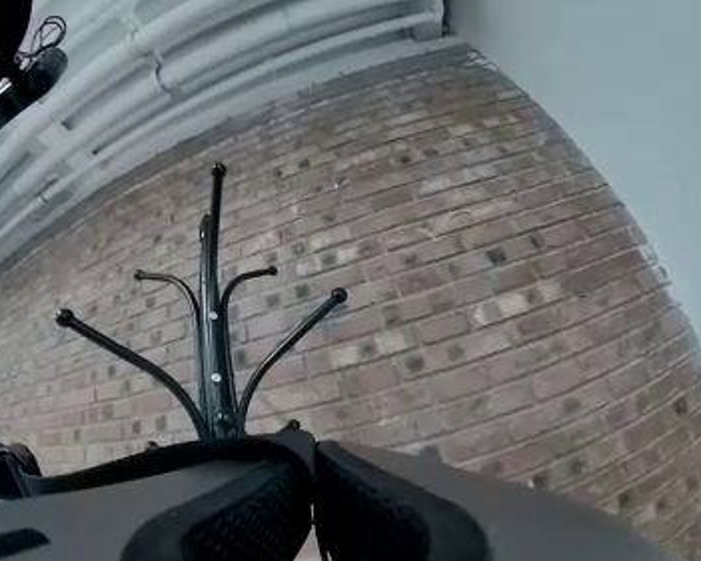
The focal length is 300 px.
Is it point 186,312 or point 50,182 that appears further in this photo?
point 50,182

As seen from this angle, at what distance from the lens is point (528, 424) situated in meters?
0.516

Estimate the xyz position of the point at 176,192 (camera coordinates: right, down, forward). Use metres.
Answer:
(-0.626, -0.328, 0.966)

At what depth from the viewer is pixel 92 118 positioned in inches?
33.37

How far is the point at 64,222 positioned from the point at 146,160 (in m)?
0.557

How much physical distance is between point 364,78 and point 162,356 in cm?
119.2

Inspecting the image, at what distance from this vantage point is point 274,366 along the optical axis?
64.2cm

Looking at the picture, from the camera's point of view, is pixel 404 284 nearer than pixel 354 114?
Yes

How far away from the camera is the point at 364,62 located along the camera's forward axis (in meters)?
1.107

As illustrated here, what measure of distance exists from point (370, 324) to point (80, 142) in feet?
4.353

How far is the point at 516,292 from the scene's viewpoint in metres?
0.626

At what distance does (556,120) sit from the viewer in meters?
0.812

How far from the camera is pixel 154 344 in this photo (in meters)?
0.715

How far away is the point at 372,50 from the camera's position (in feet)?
3.750

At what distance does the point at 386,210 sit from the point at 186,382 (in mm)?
669

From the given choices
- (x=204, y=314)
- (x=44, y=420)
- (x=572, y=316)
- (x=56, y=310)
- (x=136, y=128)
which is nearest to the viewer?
(x=204, y=314)

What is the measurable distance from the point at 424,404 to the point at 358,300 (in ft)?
0.858

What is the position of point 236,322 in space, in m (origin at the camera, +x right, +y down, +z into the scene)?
(-0.280, 0.104, 0.703)

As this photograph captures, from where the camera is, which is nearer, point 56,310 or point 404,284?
point 404,284

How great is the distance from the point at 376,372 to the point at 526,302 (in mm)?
355

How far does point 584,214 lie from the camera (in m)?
0.672

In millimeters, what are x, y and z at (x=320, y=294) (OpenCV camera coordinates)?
(-69, 33, 699)

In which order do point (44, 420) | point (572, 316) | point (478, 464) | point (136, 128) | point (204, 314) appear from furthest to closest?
point (136, 128) → point (44, 420) → point (572, 316) → point (478, 464) → point (204, 314)
